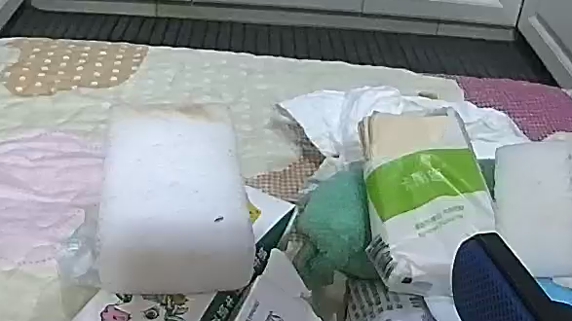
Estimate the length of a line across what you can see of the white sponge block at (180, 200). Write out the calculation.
True span ≈ 5.6 cm
Opposite edges: (100, 200), (246, 200)
Span in pixels = 246 - 100 = 146 px
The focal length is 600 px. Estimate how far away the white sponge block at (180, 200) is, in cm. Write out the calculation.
Distance from the camera = focal length · true span / span in pixels = 600 · 5.6 / 146 = 23.0 cm
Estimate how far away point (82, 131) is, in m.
0.383
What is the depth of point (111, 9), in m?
1.656
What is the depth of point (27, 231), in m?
0.309
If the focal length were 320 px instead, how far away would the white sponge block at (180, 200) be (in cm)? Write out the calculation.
Distance from the camera = focal length · true span / span in pixels = 320 · 5.6 / 146 = 12.3 cm
